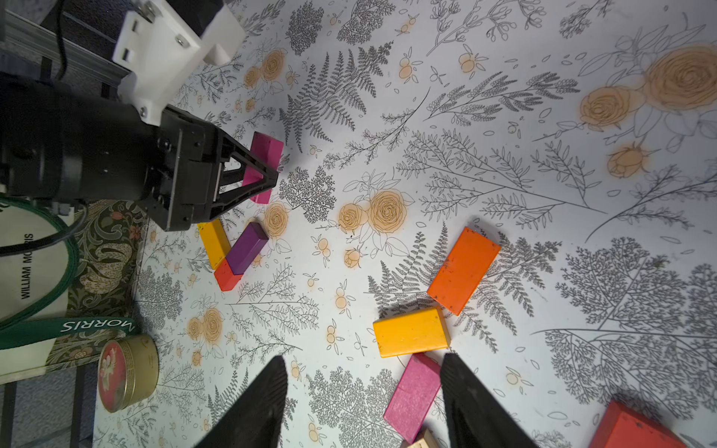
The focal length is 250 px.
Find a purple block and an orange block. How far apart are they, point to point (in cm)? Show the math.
Purple block: at (252, 240), depth ≈ 30.6 cm
Orange block: at (474, 252), depth ≈ 19.4 cm
Gap across the image ≈ 22.0 cm
Depth gap = 30.6 − 19.4 = 11.2 cm
Distance = √(gap across the image² + depth gap²) = √(22.0² + 11.2²) = 24.7 cm
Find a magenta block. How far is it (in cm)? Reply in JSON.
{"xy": [419, 385], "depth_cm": 20.4}
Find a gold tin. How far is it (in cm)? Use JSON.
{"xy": [128, 370], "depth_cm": 36.7}
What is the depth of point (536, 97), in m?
0.20
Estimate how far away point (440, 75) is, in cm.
23.2
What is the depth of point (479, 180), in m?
0.21
